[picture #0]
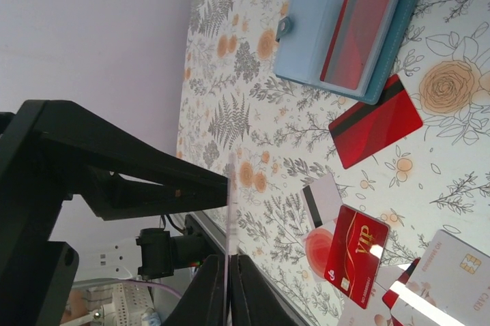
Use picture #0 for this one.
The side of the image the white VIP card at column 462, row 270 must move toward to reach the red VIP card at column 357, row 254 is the left.
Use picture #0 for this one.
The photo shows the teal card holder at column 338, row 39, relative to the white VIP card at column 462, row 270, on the left.
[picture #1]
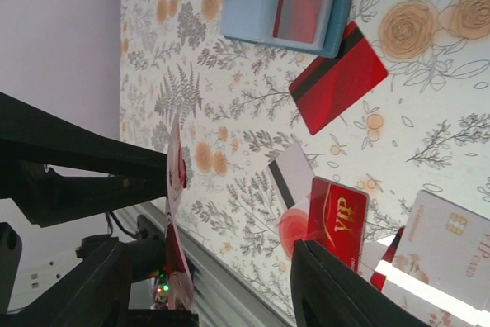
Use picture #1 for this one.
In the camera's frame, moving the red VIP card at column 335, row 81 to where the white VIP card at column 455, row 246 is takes 0.047 metres right, 0.111 metres down and 0.072 metres back.
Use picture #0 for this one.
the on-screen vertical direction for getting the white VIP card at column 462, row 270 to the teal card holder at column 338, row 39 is up
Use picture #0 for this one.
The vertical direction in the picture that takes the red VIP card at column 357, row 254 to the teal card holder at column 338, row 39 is up.
